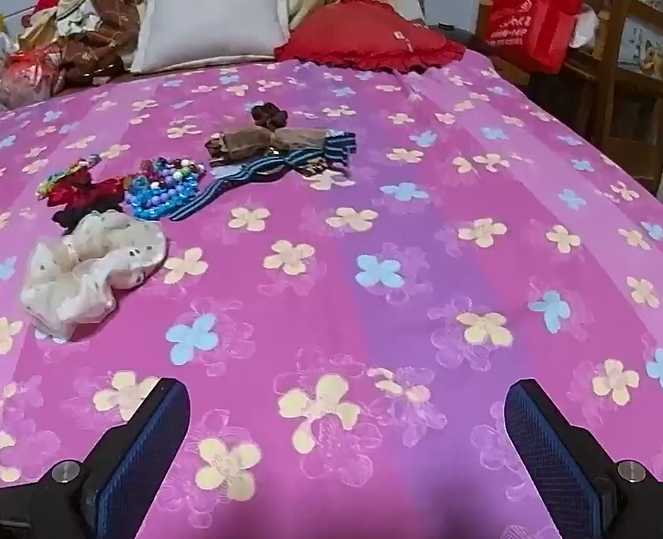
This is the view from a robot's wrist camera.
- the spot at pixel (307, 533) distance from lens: 17.4 centimetres.
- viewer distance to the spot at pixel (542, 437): 8.6 centimetres.
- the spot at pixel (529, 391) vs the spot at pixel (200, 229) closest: The spot at pixel (529, 391).
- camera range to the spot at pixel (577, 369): 24.6 centimetres.
